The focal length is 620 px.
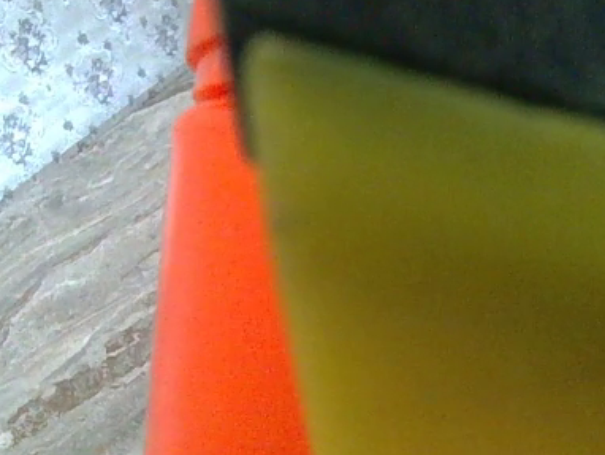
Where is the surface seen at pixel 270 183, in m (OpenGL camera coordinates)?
(-0.002, 0.003, -0.045)

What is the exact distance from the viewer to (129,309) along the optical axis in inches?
17.81

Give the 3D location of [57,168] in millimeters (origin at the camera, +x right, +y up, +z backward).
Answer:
(-231, 55, -620)

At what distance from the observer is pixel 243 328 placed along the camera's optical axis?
0.049m

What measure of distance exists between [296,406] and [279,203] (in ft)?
0.052

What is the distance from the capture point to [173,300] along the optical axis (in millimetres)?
54

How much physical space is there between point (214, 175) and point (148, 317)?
41.0cm

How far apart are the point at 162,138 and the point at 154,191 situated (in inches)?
3.52

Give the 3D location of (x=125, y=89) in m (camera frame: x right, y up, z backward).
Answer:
(-0.191, 0.150, -0.709)

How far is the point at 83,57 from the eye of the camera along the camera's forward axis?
65.5 cm

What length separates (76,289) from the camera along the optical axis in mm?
479

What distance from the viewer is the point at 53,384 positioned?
1.345 ft

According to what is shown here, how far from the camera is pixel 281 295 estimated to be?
4.7 centimetres

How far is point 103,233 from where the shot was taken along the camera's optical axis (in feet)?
1.732

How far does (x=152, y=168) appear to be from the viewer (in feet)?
1.950

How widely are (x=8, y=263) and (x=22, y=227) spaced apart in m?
0.045
